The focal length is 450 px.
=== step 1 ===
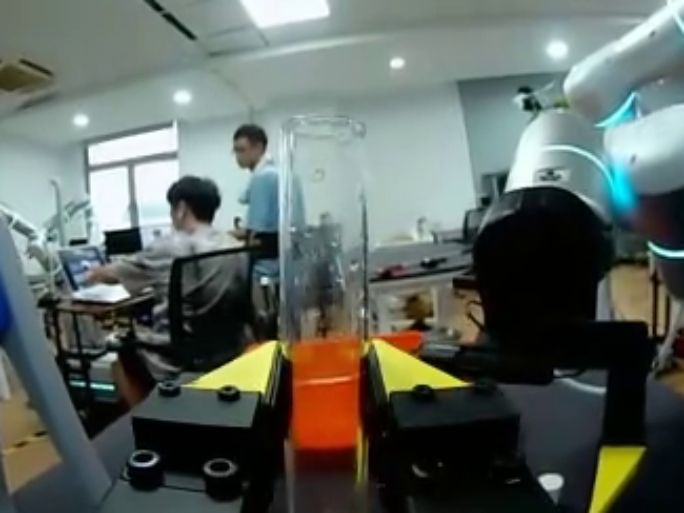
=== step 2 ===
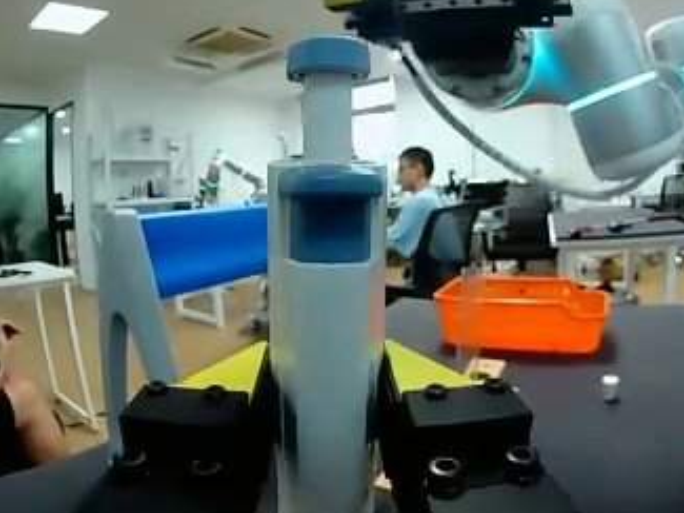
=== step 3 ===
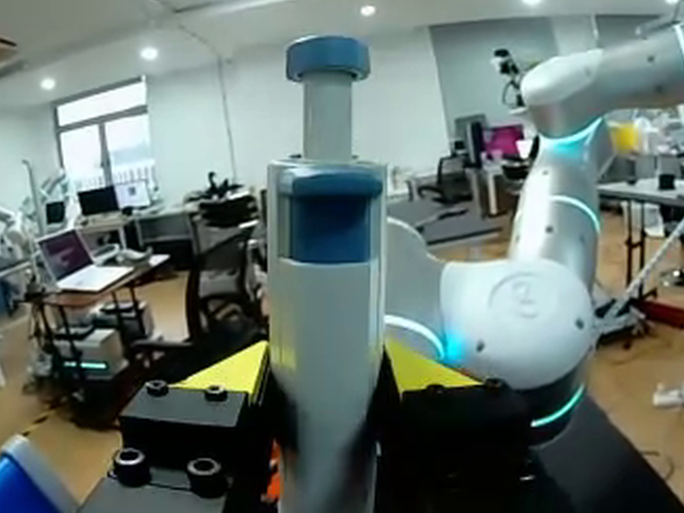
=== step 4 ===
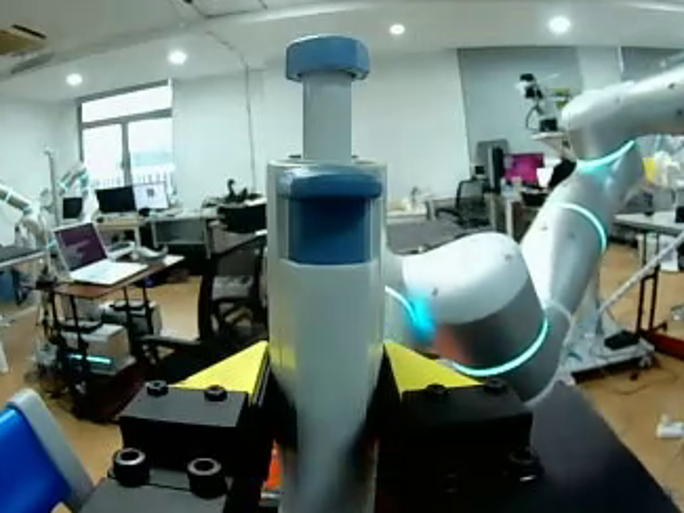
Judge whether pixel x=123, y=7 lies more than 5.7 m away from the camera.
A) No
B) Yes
A
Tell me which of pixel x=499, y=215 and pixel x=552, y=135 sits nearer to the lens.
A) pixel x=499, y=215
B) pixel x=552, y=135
B
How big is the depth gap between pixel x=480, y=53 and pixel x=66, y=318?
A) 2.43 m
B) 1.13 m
A
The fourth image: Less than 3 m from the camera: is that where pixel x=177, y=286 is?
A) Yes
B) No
B
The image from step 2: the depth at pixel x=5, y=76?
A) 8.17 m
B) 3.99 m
B
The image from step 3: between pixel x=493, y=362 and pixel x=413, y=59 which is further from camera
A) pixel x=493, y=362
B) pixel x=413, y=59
B
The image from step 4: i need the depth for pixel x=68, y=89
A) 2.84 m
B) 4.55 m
B
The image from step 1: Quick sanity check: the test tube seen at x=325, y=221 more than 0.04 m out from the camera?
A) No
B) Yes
B
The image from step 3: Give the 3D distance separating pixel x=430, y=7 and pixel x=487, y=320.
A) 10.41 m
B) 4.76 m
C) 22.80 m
B
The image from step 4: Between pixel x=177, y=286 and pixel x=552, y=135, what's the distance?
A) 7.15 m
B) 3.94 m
B
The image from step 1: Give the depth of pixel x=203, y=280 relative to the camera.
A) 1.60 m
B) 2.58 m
A
